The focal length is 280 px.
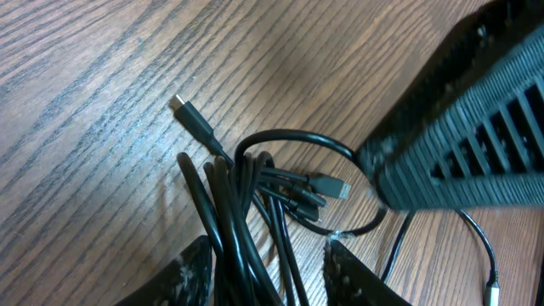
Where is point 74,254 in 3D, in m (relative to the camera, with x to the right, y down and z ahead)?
(-0.096, 0.049, 0.132)

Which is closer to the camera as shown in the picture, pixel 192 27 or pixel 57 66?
pixel 57 66

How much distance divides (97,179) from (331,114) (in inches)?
6.49

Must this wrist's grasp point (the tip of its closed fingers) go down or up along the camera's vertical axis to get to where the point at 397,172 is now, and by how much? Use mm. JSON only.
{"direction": "up", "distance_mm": 28}

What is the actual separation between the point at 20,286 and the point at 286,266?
13.3 cm

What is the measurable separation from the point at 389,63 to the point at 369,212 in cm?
14.4

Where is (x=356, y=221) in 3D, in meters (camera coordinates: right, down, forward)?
(0.066, 0.053, 0.216)

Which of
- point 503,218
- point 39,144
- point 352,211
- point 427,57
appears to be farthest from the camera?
point 503,218

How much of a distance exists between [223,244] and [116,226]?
3.11 inches

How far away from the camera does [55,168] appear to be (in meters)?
0.134

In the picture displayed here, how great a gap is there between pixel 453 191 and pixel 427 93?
4.7 cm

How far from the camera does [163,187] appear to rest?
155 millimetres

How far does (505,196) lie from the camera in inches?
3.07

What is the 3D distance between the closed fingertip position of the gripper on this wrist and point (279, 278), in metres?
0.097

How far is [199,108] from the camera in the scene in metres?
0.172

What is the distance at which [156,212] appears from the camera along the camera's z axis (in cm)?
15.2

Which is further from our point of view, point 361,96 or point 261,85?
point 361,96

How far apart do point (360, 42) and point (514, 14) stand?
15.6cm

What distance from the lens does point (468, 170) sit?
80 mm

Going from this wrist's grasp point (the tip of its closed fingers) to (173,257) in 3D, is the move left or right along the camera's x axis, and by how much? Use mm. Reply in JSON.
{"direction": "left", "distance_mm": 54}

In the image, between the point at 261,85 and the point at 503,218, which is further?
the point at 503,218

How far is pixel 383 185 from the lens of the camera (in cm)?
8.7

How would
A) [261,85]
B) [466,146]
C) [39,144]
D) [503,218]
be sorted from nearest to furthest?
1. [466,146]
2. [39,144]
3. [261,85]
4. [503,218]

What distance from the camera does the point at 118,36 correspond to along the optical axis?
156 millimetres

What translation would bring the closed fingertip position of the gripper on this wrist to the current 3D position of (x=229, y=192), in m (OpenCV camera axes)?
(-0.015, -0.019, 0.006)

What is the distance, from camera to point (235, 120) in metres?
0.181

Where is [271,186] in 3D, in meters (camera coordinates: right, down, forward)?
(-0.001, 0.021, 0.180)
